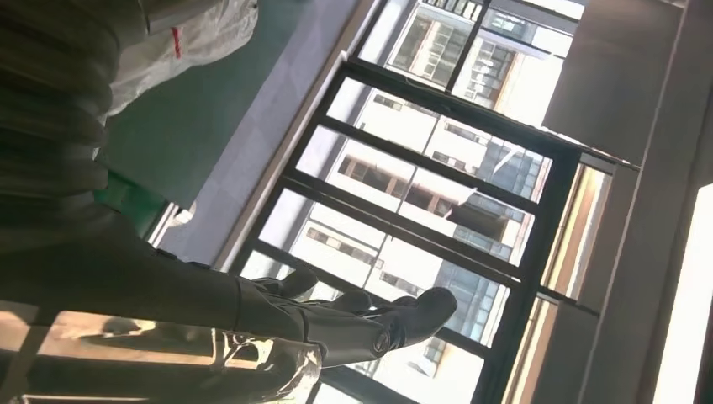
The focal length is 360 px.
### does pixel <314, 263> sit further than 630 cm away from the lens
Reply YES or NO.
NO

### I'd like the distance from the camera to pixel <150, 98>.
~49.0 cm

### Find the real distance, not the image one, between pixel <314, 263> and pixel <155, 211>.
~212.1 cm

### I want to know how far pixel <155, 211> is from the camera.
~64.9 cm

